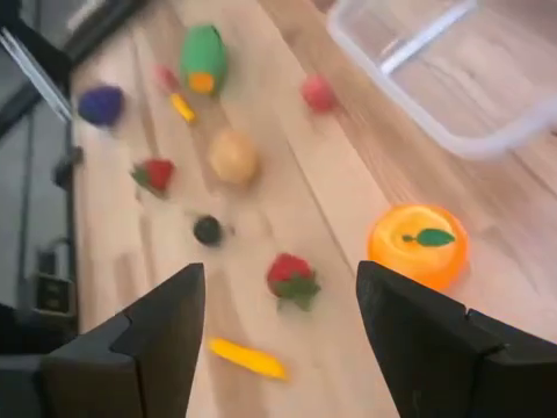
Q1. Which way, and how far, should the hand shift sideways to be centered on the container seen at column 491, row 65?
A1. right by 15.9 centimeters

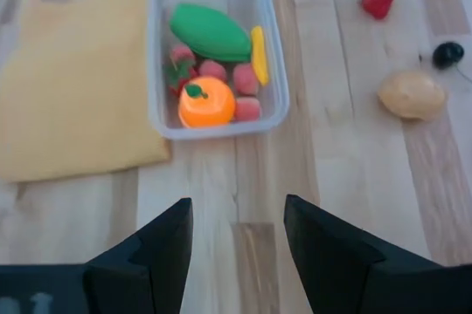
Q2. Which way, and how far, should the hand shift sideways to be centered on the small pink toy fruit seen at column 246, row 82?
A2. right by 2.4 centimeters

